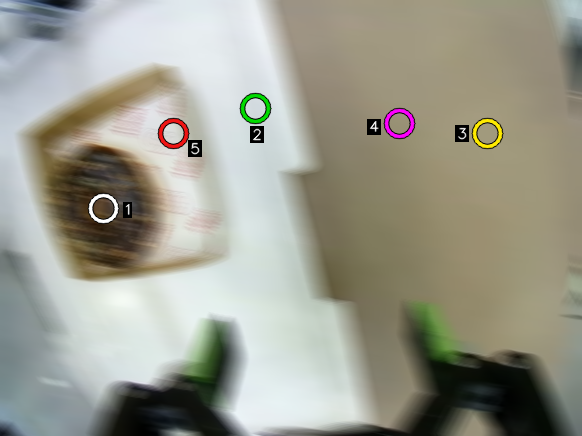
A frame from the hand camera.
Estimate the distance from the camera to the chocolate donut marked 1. ~225 millimeters
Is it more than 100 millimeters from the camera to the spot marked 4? Yes
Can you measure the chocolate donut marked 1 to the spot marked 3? ~295 millimeters
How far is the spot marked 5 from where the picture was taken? ~217 millimeters
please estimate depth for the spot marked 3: ~208 millimeters
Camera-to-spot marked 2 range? ~207 millimeters
